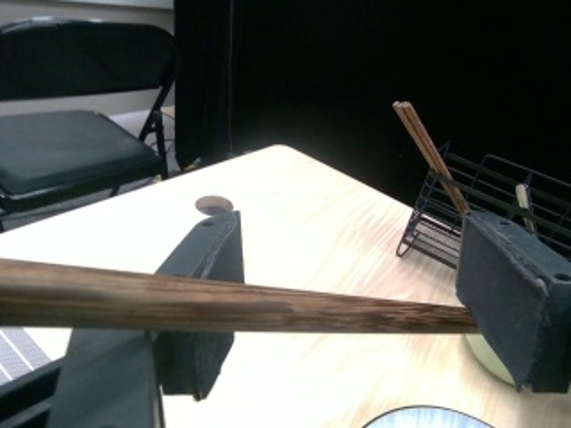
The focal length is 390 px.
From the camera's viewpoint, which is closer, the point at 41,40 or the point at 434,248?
the point at 434,248

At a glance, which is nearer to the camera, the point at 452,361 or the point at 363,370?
the point at 363,370

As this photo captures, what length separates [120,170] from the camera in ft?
3.35

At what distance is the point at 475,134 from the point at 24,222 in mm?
1478

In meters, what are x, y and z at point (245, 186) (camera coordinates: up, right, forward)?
(0.041, -0.058, 0.579)

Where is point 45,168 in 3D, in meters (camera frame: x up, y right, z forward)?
(0.104, -0.546, 0.923)

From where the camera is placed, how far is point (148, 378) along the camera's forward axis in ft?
0.17

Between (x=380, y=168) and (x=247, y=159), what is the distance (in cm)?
75.6

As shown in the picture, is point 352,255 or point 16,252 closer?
point 16,252

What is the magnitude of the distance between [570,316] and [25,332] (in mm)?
373

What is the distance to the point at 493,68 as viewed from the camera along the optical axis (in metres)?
0.96

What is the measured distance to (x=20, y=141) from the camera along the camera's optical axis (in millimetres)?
994

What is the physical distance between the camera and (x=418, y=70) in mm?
1101

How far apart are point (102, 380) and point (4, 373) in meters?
0.31

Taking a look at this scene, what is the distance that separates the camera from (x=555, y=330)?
0.07 metres

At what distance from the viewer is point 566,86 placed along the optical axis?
34.12 inches

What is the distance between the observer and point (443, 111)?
1.09 m
